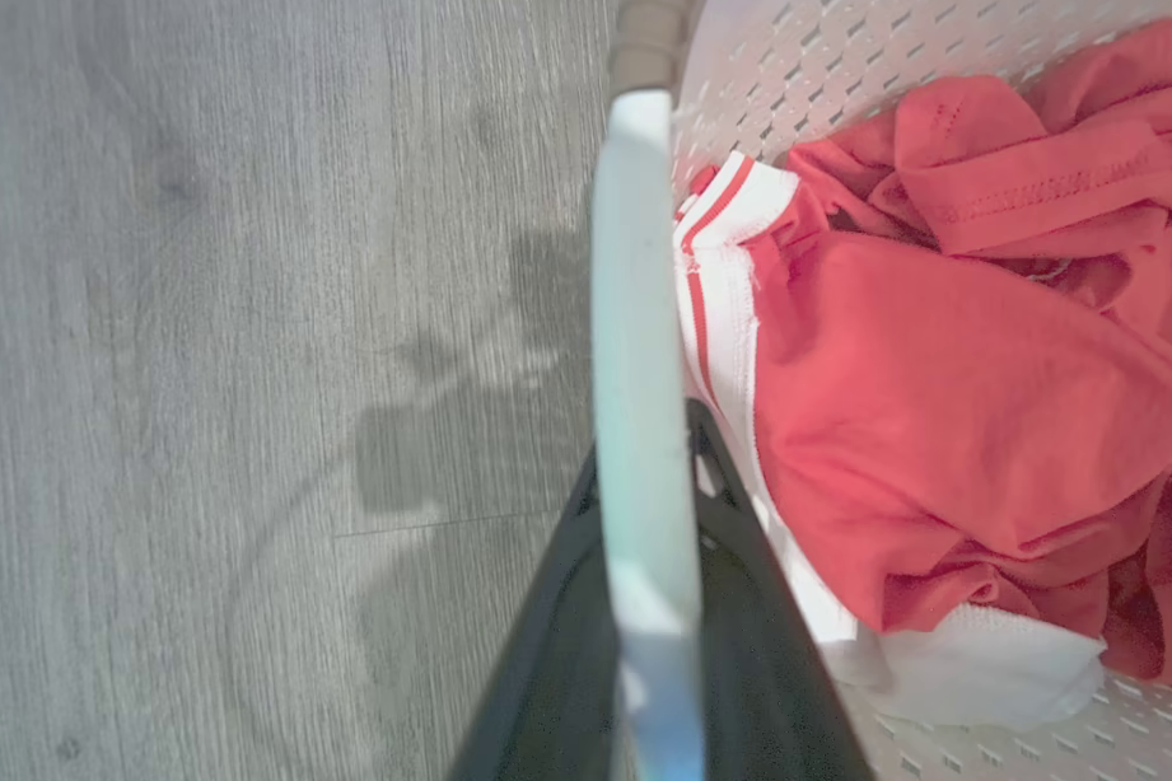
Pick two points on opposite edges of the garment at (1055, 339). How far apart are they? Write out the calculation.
Physical size ≈ 16.9 cm
Edge pixels: (1006, 610), (1110, 44)
Apparent size = sqrt((1110 - 1006)^2 + (610 - 44)^2) = 575 px
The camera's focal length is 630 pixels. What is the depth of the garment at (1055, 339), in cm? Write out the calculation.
Distance = focal length * physical size / apparent size = 630 * 16.9 / 575 = 18.5 cm
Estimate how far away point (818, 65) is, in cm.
16.0
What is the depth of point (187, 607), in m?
0.265
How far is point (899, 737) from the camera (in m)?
0.182
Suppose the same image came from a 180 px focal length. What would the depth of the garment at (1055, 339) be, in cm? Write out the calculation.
Distance = focal length * physical size / apparent size = 180 * 16.9 / 575 = 5.3 cm
